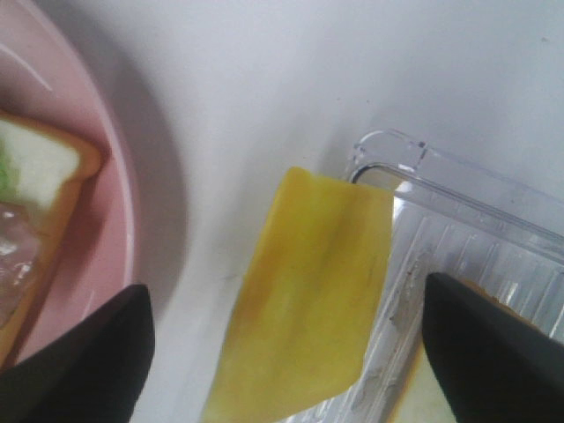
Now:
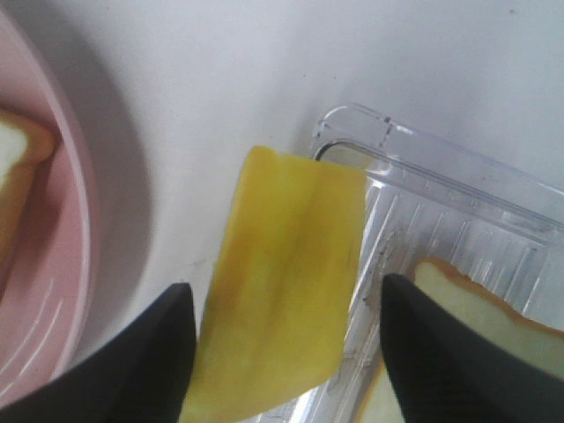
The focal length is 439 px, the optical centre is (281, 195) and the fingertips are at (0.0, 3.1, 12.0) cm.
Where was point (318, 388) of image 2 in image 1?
[341, 403]
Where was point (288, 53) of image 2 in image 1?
[324, 77]
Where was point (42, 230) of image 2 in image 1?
[85, 243]
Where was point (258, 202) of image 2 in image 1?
[291, 219]
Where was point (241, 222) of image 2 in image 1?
[271, 238]
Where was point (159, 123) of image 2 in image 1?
[197, 142]
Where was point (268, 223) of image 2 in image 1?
[298, 239]
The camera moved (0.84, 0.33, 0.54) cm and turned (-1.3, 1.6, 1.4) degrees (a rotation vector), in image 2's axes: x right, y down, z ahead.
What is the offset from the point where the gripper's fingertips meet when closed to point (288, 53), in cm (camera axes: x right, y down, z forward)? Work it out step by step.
In image 1: (324, 77)
Lens distortion: small
Corrected for the turn = (324, 77) rotated by (1.3, -1.6, -1.4) degrees = (309, 66)
Shift in x = 309 - 288 = 21 px
Pixels from centre = 309 - 281 = 28 px
Depth = (focal length * move right - pixels from centre * move ahead) / shift = (439 * 0.84 - 28 * 0.54) / 21 = (368.76 - 15.12) / 21 = 353.64 / 21 = 16.8 cm
Right of the camera = (x - centre x) * depth / focal length = (288 - 281) * 16.8 / 439 = 0.3 cm
Down from the camera = (y - centre y) * depth / focal length = (53 - 195) * 16.8 / 439 = -5.4 cm
Offset = (right, down, depth) - fingertips = (0.3, -5.4, 16.8) - (0.0, 3.1, 12.0) = (0.3, -8.5, 4.8) cm
Between the fingers? no
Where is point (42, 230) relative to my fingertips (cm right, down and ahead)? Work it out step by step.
In image 1: (85, 243)
Lens distortion: small
Corrected for the turn = (85, 243) rotated by (1.3, -1.6, -1.4) degrees = (72, 238)
Shift in x = 72 - 42 = 30 px
Pixels from centre = 72 - 281 = -209 px
Depth = (focal length * move right - pixels from centre * move ahead) / shift = (439 * 0.84 - (-209) * 0.54) / 30 = (368.76 - (-112.86)) / 30 = 481.62 / 30 = 16.1 cm
Right of the camera = (x - centre x) * depth / focal length = (42 - 281) * 16.1 / 439 = -8.8 cm
Down from the camera = (y - centre y) * depth / focal length = (230 - 195) * 16.1 / 439 = 1.3 cm
Offset = (right, down, depth) - fingertips = (-8.8, 1.3, 16.1) - (0.0, 3.1, 12.0) = (-8.8, -1.8, 4.1) cm
Between the fingers? no
